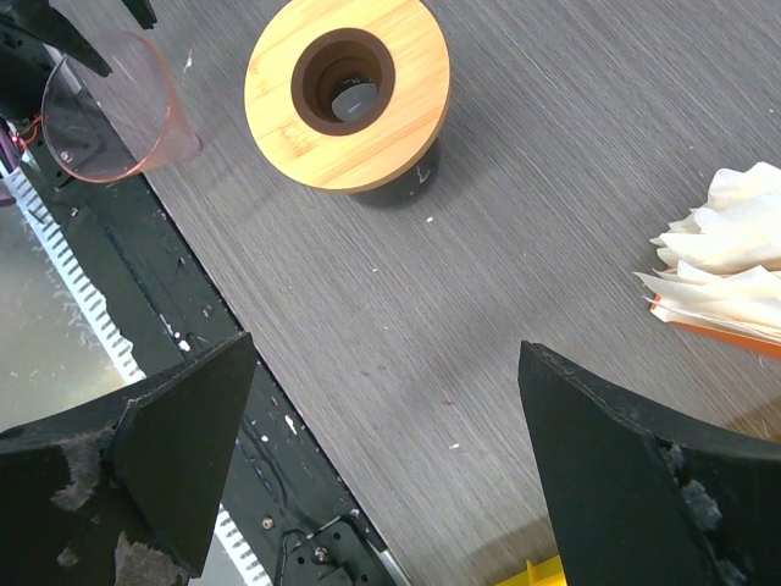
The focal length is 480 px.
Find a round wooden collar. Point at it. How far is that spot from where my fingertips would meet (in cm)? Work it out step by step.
Where the fingertips would meet: pixel (383, 350), depth ≈ 14.9 cm
Round wooden collar: pixel (319, 45), depth ≈ 26.8 cm
Forward = object depth - fingertip depth = 26.8 - 14.9 = 11.9 cm
Right of the fingertips ≈ -3.9 cm
Down from the fingertips ≈ -15.7 cm
Total distance = √(forward² + right² + down²) = √(11.9² + (-3.9)² + (-15.7)²) = 20.1 cm
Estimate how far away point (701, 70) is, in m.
0.356
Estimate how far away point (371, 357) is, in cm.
40.4
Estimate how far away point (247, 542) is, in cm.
42.1
